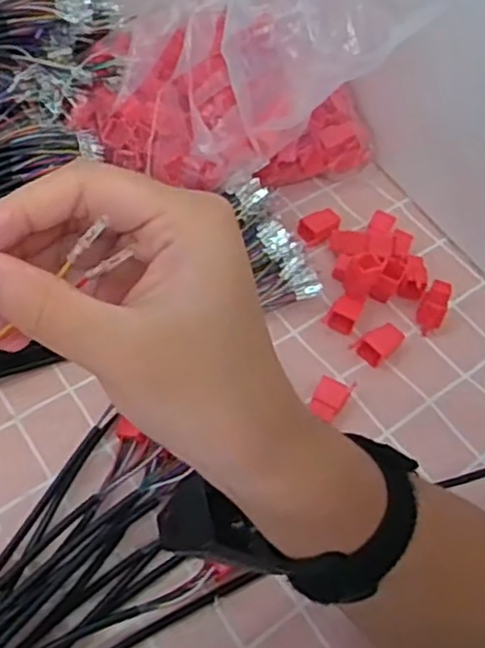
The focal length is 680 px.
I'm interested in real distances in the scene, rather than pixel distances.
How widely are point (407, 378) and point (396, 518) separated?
22.2 cm

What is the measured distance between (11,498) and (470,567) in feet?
0.85

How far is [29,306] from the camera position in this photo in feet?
0.60

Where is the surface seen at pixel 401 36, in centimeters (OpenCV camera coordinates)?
(9.8, -17.7, 41.9)

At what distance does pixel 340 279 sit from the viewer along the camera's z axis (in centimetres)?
51.9

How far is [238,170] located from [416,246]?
158 millimetres

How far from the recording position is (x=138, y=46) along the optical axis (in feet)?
1.63

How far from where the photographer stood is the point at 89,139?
0.51m

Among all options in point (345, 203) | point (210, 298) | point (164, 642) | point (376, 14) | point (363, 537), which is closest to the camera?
point (210, 298)

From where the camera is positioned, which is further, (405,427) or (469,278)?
(469,278)

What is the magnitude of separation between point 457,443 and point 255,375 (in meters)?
0.30

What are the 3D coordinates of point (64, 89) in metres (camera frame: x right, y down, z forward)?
(-0.147, -0.194, 0.546)

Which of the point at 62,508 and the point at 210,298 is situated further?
the point at 62,508

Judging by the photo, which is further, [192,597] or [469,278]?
[469,278]

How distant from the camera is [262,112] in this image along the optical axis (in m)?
0.47

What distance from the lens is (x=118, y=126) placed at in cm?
51.5

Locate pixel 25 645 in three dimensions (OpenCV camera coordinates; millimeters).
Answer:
(-116, 170, 367)

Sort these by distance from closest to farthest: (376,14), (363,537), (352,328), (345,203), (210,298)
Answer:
(210,298) → (363,537) → (376,14) → (352,328) → (345,203)

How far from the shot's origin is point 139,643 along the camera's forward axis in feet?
1.25

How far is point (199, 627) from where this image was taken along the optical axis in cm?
38.8

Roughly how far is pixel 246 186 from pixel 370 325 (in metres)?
0.14

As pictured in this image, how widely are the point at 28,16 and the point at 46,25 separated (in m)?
0.01

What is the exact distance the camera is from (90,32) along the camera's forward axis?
54.3cm
